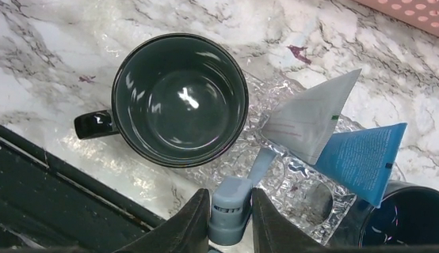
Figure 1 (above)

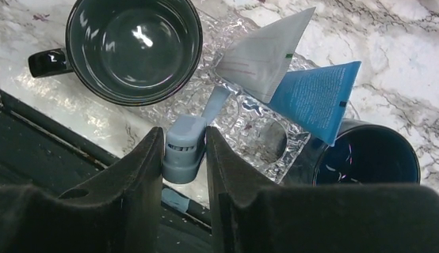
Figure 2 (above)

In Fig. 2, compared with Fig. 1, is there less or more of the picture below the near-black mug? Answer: More
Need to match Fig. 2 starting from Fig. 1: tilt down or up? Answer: Down
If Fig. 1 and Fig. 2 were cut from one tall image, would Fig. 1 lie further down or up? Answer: Up
